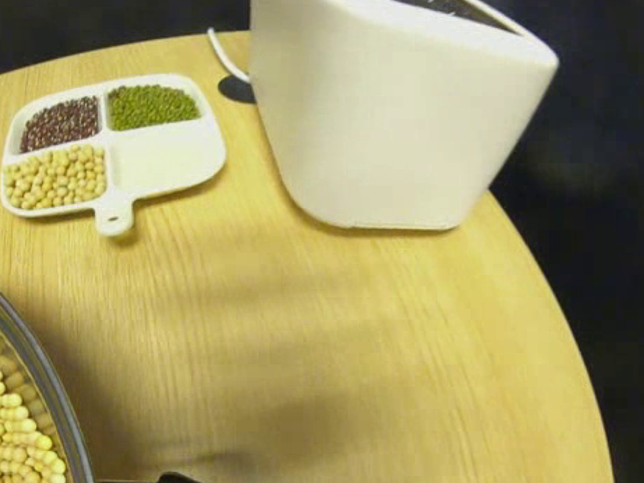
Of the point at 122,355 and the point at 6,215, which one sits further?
the point at 6,215

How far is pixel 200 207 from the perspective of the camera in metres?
0.276

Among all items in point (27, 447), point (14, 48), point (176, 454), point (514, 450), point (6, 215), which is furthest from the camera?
point (14, 48)

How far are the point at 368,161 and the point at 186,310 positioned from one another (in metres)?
0.126

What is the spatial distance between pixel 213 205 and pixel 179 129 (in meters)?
0.080

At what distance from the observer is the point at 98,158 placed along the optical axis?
278 mm

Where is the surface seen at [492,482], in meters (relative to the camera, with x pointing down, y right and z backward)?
(0.121, 0.099, -0.195)

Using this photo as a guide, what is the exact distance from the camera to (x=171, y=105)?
33.3 centimetres

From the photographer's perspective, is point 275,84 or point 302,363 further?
point 275,84

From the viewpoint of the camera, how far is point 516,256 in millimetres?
298

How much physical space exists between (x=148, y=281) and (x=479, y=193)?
197 millimetres

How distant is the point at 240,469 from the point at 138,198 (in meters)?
0.192

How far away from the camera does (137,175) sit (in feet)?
0.904

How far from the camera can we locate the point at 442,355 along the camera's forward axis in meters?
0.236

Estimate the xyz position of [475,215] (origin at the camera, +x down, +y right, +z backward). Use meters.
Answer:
(-0.027, 0.109, -0.313)

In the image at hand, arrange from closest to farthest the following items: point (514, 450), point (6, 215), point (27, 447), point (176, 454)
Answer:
1. point (27, 447)
2. point (176, 454)
3. point (514, 450)
4. point (6, 215)

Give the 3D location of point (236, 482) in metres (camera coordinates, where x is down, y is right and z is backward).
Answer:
(0.116, -0.031, -0.171)

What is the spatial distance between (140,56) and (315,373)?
0.383m

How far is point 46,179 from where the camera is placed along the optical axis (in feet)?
0.827

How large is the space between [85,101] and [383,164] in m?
0.252

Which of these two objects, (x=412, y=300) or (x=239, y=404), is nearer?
(x=239, y=404)

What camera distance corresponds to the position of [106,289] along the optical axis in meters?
0.225

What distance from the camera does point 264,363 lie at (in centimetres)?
21.3
